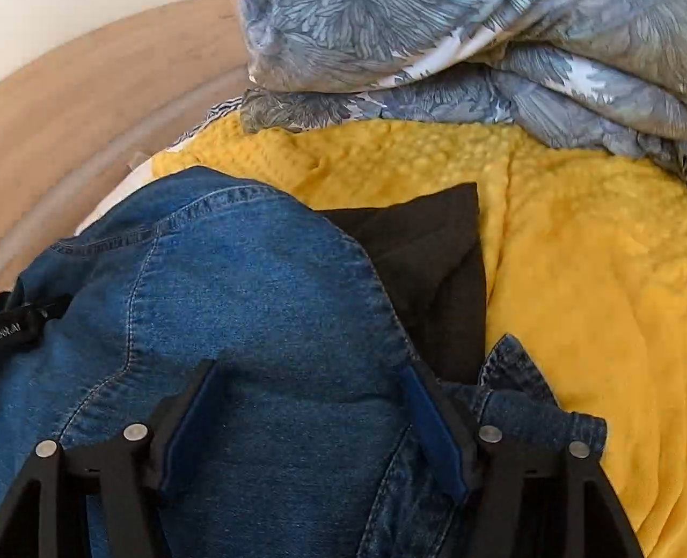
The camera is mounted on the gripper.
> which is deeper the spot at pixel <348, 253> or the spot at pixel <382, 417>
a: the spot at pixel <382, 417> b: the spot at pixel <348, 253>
b
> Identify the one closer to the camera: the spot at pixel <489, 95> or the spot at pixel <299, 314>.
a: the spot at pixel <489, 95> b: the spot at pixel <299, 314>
b
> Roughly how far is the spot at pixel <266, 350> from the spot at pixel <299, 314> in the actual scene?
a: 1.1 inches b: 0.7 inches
b
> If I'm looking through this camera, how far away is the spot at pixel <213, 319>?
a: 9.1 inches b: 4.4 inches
b
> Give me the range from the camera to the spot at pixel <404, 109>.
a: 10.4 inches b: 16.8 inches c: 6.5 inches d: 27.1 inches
a
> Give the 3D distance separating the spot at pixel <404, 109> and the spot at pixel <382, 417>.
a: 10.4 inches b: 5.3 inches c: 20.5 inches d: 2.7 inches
a
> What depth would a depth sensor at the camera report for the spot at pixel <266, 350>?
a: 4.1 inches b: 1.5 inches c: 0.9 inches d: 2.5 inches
a
